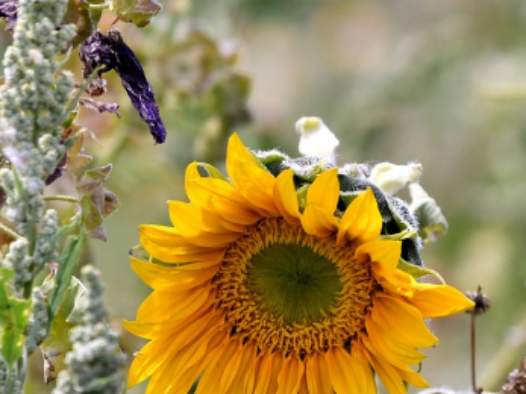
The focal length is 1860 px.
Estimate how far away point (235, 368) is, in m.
0.62
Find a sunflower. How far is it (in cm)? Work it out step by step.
Pixel: (279, 303)
Endpoints: (137, 272), (466, 309)
Span in the image = √((466 - 137)² + (309 - 272)²) = 331 px
Physical span ≈ 10.8 cm
Distance from the camera = focal length × physical span / span in the image = 1860 × 10.8 / 331 = 60.7 cm
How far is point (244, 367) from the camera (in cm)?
62.4
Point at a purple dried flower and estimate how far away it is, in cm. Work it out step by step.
Pixel: (128, 73)
Endpoints: (91, 34), (164, 141)
Span in the image = √((164 - 91)² + (141 - 34)²) = 130 px
Physical span ≈ 4.0 cm
Distance from the camera = focal length × physical span / span in the image = 1860 × 4.0 / 130 = 57.2 cm
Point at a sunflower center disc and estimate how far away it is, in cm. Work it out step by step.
Pixel: (293, 290)
Endpoints: (216, 272), (370, 308)
Span in the image = √((370 - 216)² + (308 - 272)²) = 158 px
Physical span ≈ 5.2 cm
Distance from the camera = focal length × physical span / span in the image = 1860 × 5.2 / 158 = 61.2 cm
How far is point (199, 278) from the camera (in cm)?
61.3
